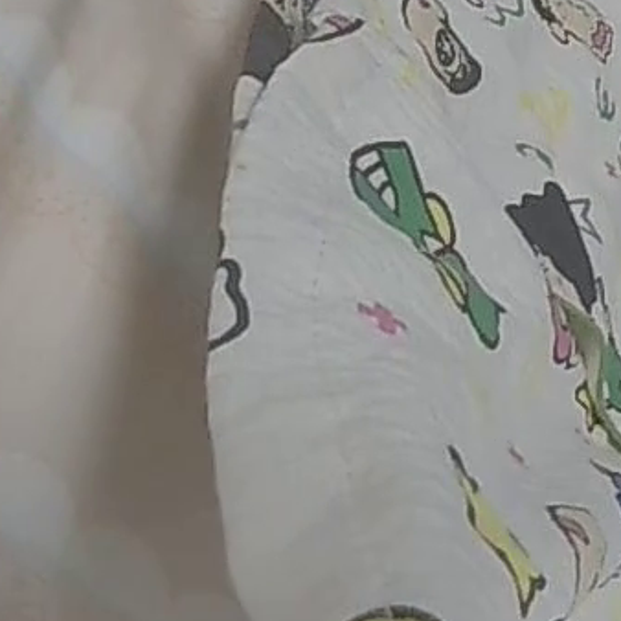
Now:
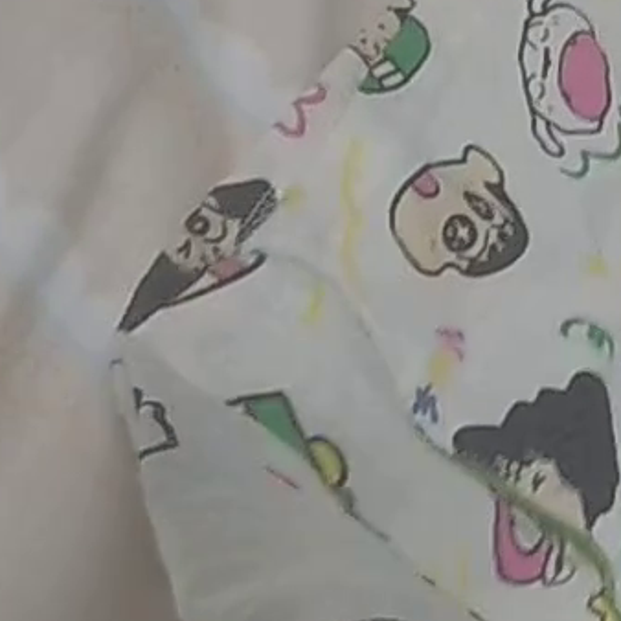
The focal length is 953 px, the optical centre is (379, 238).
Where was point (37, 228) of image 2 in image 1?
[28, 41]
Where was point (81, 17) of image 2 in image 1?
out of view
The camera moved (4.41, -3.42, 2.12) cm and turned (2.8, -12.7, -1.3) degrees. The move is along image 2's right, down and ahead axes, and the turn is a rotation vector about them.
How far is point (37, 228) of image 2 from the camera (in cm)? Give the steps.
In image 1: (28, 41)
Lens distortion: too large to triangulate
Depth by eye ≈ 20.5 cm
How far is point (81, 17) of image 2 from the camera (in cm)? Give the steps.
In image 1: out of view, so can't triangulate
Depth by eye ≈ 22.5 cm
